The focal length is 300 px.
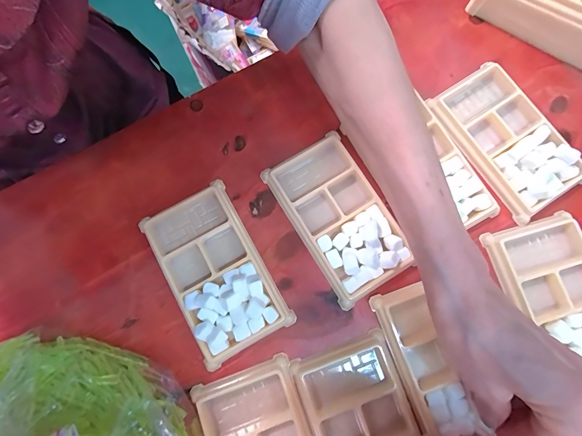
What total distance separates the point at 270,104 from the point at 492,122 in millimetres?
205

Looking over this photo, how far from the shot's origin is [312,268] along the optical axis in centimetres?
25.2

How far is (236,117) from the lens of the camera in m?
0.279

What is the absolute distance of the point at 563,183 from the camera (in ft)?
0.835

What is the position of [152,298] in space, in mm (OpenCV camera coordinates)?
(-116, 67, 249)

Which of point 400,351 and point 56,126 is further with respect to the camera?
point 56,126

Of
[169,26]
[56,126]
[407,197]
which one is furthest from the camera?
[169,26]

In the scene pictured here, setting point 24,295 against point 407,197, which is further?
point 24,295

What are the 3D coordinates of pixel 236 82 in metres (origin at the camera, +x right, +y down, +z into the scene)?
(-0.053, -0.131, 0.285)

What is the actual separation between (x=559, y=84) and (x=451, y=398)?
0.988 feet

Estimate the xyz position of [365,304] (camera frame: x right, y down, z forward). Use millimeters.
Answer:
(62, 72, 247)

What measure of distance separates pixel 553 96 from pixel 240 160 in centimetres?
30.1

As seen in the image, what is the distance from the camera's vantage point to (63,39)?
0.210 metres

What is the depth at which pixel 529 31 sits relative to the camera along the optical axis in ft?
0.930

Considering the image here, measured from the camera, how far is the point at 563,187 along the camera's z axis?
254 mm

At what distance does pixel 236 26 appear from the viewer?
64.2cm

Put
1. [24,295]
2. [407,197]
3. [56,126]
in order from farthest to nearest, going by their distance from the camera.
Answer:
1. [56,126]
2. [24,295]
3. [407,197]

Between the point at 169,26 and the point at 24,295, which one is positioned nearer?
the point at 24,295

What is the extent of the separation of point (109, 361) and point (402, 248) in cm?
25.0

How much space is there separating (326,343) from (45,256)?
0.828 feet

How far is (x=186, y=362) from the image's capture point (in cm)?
24.0

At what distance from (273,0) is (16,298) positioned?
30.8 centimetres

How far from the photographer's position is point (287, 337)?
242 mm
